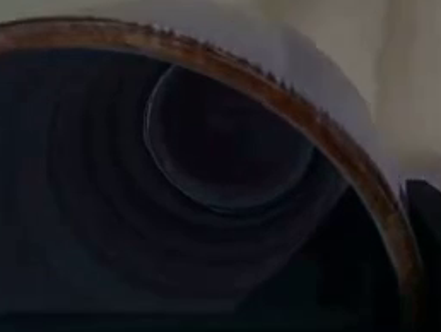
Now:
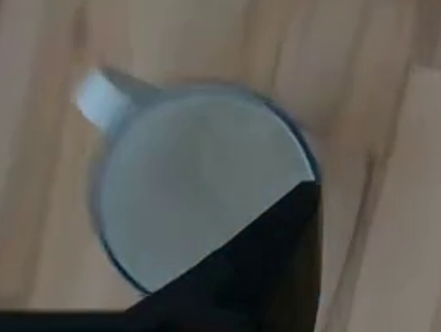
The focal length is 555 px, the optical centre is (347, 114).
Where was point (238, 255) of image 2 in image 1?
on the gripper
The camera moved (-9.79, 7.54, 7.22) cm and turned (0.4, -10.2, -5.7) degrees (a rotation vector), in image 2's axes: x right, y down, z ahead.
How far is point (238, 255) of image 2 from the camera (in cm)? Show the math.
Match in image 1: it moves with the camera, so can't triangulate
Depth by eye ~ 7.3 cm
